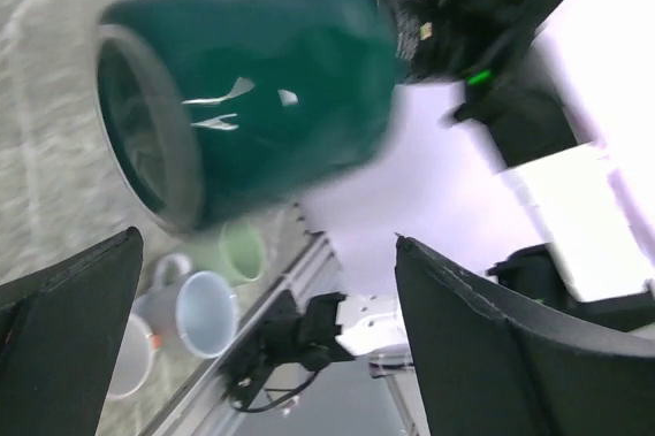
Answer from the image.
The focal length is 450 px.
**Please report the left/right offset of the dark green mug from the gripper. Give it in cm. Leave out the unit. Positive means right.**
-0.6

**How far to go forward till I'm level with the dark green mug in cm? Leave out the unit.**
2.0

